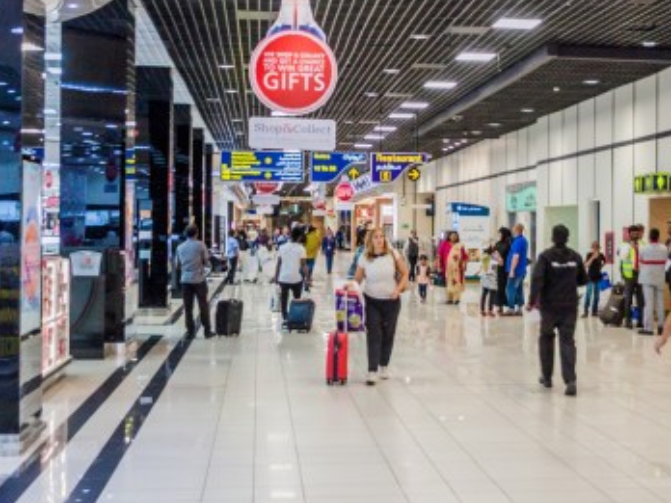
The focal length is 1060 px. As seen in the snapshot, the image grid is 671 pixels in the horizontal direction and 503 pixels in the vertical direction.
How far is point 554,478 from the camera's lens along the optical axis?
601cm

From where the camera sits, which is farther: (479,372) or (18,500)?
(479,372)

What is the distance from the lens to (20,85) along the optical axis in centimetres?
690

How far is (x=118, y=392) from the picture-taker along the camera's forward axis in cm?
935

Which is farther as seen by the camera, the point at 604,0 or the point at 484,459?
the point at 604,0

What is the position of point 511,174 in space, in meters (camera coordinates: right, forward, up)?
(4.61, 27.21, 2.01)

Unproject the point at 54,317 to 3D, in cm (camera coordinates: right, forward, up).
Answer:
(-250, 977, -58)

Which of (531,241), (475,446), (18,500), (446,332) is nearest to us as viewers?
(18,500)

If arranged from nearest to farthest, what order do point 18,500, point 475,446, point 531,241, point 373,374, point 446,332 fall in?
1. point 18,500
2. point 475,446
3. point 373,374
4. point 446,332
5. point 531,241

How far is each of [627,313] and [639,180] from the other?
2406mm

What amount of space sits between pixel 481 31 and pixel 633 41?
226 centimetres

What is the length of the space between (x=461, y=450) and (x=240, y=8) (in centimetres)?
725

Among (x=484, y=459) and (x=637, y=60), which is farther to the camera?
(x=637, y=60)

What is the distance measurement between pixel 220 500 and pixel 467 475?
4.76 feet

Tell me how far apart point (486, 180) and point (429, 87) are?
11.0 metres

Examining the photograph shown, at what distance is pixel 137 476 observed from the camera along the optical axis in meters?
6.19

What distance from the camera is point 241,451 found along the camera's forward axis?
269 inches

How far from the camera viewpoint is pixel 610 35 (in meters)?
13.9

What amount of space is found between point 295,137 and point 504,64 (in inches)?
177

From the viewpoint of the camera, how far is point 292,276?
15035 mm

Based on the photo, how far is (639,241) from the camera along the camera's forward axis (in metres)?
15.4

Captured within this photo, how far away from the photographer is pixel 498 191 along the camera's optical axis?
29.1 m

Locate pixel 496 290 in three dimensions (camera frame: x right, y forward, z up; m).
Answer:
(2.73, 17.73, -0.65)
